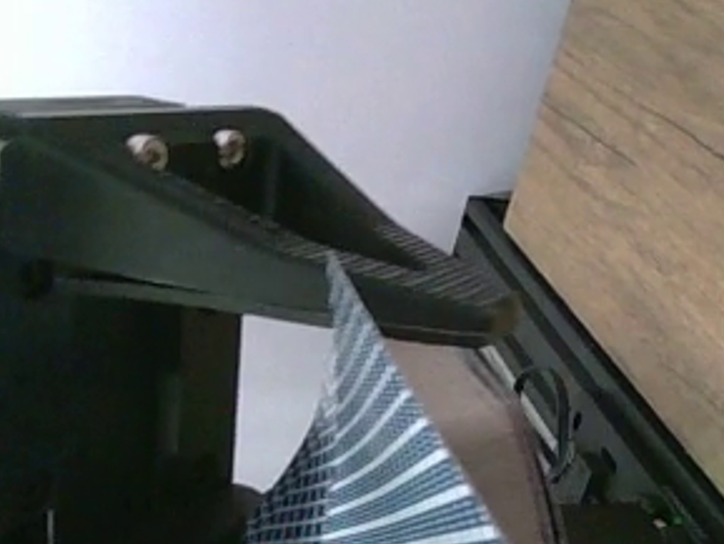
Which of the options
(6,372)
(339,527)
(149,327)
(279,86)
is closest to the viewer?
(339,527)

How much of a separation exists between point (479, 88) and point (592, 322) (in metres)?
0.199

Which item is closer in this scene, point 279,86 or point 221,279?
point 221,279

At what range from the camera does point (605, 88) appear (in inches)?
19.92

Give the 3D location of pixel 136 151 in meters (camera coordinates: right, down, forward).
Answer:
(-0.035, -0.019, 0.158)

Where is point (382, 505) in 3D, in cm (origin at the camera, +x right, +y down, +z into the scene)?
(0.3, 2.9, 12.2)

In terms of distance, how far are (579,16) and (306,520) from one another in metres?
0.442

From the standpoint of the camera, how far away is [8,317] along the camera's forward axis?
0.529ft

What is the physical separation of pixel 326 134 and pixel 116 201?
481 millimetres

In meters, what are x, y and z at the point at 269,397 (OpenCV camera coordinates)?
(-0.066, 0.092, 0.718)

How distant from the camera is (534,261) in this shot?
566 millimetres

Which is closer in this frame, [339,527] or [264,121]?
[339,527]

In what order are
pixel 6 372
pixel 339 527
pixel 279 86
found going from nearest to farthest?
pixel 339 527 → pixel 6 372 → pixel 279 86

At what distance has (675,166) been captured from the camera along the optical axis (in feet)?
1.455

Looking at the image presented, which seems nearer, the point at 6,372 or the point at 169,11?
the point at 6,372

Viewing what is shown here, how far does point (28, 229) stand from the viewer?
0.154 m

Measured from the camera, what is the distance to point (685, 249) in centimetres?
43.1

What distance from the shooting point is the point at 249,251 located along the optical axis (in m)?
0.145

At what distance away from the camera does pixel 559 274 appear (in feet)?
1.759

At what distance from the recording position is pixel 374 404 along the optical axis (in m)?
0.127

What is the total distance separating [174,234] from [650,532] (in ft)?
1.042

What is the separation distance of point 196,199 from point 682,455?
1.120 feet

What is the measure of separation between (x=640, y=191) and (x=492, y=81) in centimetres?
19.0
